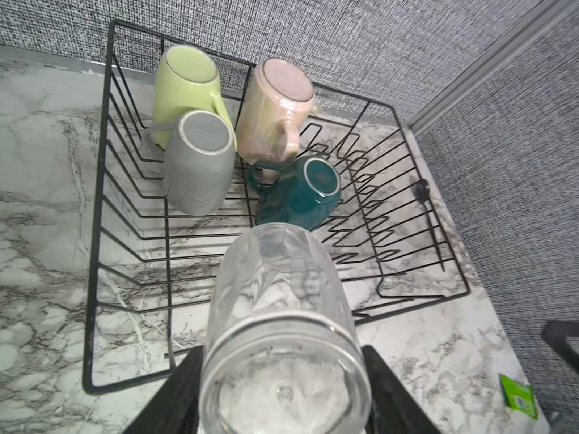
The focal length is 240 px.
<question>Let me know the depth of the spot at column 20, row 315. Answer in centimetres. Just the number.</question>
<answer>21.0</answer>
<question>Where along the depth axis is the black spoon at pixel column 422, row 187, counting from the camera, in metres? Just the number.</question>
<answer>0.599</answer>
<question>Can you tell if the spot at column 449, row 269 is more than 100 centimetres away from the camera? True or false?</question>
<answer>False.</answer>
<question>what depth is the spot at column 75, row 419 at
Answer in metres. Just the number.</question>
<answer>0.203</answer>
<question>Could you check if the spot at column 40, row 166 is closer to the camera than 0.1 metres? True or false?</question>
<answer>False.</answer>
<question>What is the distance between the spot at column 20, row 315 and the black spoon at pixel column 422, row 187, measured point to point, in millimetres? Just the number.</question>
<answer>702</answer>
